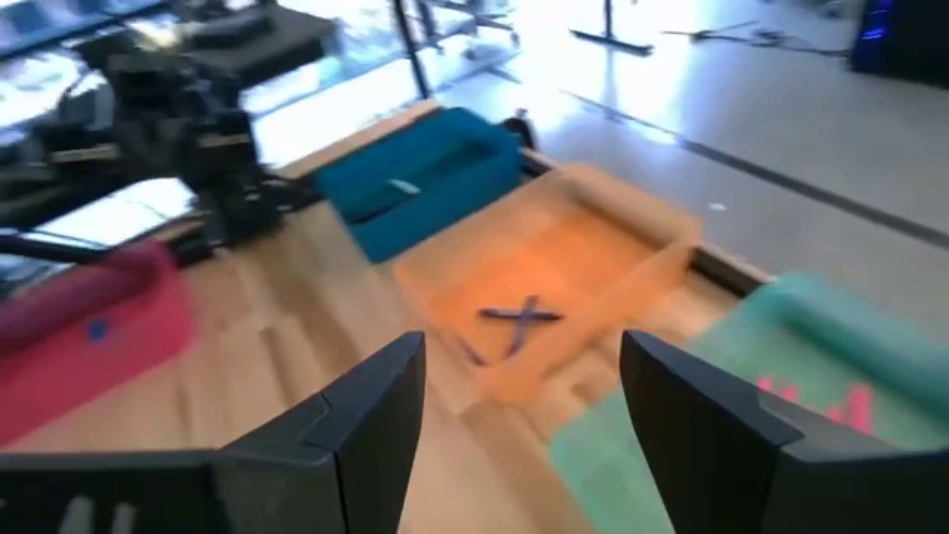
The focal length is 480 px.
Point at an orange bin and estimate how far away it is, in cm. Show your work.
Position in the image: (582, 244)
Opposite edges: (444, 339), (646, 193)
Apparent span = sqrt((646 - 444)**2 + (339 - 193)**2) = 249 px
Real span ~ 26.2 cm
Distance = focal length * real span / apparent span = 480 * 26.2 / 249 = 50.5 cm
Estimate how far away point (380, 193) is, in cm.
74.0
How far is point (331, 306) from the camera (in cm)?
57.4
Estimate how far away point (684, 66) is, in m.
2.836
